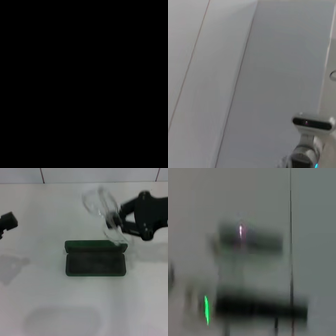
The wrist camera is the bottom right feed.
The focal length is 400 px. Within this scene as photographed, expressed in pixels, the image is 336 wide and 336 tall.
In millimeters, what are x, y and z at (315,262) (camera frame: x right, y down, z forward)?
(131, 22, 816)

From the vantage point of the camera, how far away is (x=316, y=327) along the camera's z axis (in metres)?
0.845

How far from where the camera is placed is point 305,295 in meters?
0.833

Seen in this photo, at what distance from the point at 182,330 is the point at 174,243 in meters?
0.178

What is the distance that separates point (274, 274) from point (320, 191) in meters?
0.196

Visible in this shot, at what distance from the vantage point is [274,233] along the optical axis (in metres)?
0.802

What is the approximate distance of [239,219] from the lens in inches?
31.42

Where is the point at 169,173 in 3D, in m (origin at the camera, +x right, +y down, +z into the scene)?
(-0.152, -0.147, 0.784)

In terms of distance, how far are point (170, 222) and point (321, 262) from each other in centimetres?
30.7

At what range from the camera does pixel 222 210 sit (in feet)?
2.609

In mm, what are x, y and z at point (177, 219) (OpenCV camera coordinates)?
(-141, -62, 801)

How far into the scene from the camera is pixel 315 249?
0.809m

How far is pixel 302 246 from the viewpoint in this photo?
2.653ft

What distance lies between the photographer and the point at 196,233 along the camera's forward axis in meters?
0.806

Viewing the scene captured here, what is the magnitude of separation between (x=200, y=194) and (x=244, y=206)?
86mm

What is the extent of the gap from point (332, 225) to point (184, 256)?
11.76 inches

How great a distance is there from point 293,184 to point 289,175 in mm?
18

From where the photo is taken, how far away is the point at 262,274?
83.3 centimetres
